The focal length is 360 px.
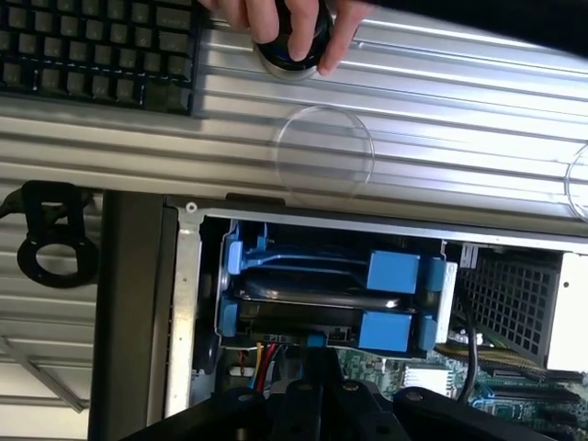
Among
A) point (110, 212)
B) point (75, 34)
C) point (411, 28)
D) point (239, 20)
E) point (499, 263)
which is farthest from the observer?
point (411, 28)

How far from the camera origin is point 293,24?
257mm

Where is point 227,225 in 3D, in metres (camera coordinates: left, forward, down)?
(0.033, 0.184, 0.000)

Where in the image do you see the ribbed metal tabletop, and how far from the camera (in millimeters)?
(442, 100), 350 millimeters

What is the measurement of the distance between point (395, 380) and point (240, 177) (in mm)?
241

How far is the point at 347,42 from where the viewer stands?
288 mm

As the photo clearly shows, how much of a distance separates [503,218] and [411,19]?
0.215 m

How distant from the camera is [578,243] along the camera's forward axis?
0.599 ft

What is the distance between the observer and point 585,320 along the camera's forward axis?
0.621 feet

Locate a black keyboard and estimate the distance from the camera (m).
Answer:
[93,46], 0.290 m

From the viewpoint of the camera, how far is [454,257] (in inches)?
8.36

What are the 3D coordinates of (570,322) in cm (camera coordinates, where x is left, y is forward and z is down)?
(-14.6, 18.9, 5.2)

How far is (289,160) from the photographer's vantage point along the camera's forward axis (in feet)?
1.123

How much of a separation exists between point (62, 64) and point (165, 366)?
0.264 metres

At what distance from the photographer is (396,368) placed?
1.110ft

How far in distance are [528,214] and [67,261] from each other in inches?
17.81

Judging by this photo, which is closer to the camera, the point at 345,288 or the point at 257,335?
the point at 257,335

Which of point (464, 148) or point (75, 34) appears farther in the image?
point (464, 148)

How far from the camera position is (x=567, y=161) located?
36.4cm
